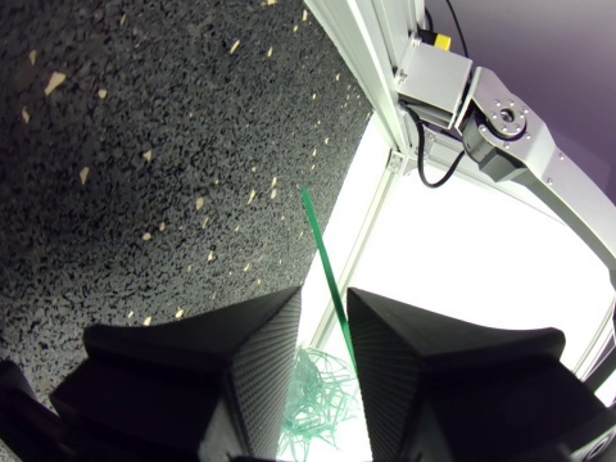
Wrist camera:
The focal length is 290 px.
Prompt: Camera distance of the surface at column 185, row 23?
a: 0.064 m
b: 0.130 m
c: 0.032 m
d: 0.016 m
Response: a

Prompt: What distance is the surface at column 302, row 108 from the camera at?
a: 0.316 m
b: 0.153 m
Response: b

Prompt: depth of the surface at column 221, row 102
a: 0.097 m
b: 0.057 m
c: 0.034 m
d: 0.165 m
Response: a

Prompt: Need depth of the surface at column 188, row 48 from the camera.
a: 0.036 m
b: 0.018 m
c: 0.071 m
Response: c

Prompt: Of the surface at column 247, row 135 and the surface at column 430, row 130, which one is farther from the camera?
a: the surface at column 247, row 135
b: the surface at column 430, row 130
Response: b

